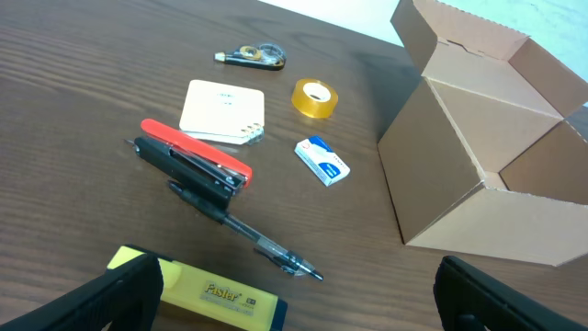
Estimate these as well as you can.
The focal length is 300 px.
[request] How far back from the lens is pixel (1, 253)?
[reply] 18.1 cm
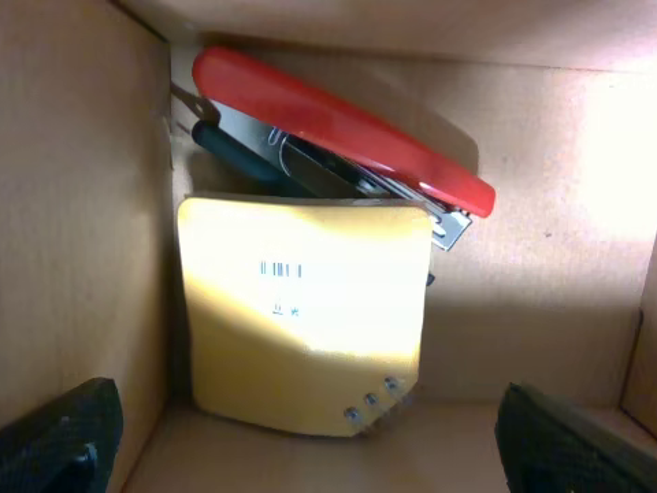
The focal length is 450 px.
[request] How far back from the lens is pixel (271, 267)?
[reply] 13.9 cm
